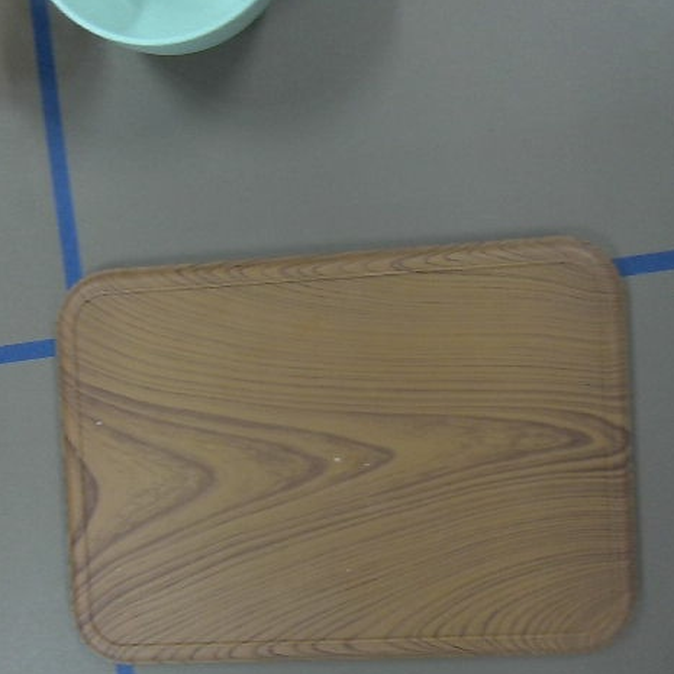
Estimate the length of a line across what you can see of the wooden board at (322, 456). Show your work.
Real size ~ 29.7 cm
Opposite edges: (67, 469), (629, 441)
Apparent size = sqrt((629 - 67)**2 + (469 - 441)**2) = 563 px
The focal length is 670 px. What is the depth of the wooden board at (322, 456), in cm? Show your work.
Depth = focal length * real size / apparent size = 670 * 29.7 / 563 = 35.3 cm
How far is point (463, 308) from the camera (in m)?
0.35
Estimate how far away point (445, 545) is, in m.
0.35
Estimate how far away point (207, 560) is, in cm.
36.2
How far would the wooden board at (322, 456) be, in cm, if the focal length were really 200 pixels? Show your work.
Depth = focal length * real size / apparent size = 200 * 29.7 / 563 = 10.6 cm
